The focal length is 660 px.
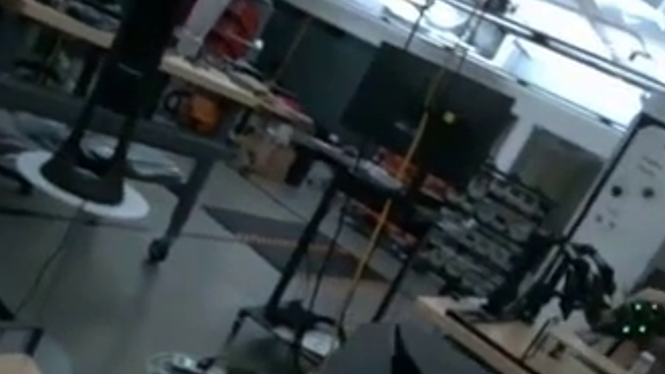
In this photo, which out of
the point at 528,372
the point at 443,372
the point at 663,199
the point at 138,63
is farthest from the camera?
the point at 663,199

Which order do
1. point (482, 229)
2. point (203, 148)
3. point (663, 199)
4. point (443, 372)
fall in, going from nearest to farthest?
point (443, 372), point (203, 148), point (663, 199), point (482, 229)

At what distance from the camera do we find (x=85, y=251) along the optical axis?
9.981 ft

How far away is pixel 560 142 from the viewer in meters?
5.181

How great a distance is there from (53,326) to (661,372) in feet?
7.194

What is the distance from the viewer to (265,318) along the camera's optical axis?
9.930 feet

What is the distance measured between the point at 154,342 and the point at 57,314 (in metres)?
0.383

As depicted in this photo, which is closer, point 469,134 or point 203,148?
point 469,134

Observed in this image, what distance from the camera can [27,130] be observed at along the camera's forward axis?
8.775ft

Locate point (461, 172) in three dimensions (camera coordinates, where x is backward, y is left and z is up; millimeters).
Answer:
(-2681, -524, 53)

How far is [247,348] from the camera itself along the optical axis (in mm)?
2848

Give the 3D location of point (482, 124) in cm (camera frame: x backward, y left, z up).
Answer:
(-263.1, -59.2, 24.4)

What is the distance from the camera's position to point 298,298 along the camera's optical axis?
3.443 meters

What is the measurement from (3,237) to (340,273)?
6.397ft

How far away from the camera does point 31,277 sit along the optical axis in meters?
2.583

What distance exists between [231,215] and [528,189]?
7.608 ft

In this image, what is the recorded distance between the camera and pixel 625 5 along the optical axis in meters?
4.834

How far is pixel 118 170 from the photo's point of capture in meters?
1.974

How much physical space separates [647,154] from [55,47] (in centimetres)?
360.8

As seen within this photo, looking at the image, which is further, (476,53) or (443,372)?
(476,53)

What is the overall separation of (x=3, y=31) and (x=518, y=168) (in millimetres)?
3893

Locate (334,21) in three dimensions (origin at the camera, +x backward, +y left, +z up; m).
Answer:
(-5.356, -0.015, 1.312)

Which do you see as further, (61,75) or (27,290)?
(61,75)
